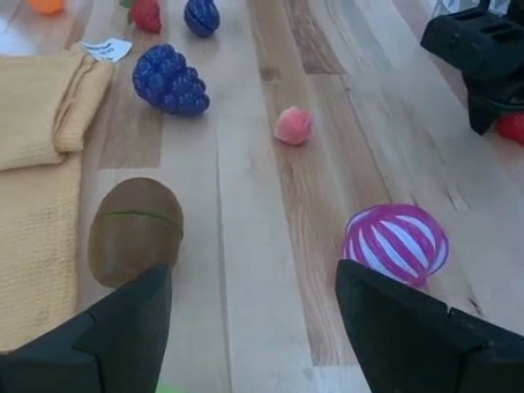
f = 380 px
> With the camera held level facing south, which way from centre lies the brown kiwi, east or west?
east
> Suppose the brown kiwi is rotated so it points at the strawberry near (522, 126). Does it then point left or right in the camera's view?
right
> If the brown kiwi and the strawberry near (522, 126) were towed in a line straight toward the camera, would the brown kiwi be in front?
yes
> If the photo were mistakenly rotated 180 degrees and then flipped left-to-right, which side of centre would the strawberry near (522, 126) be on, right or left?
right
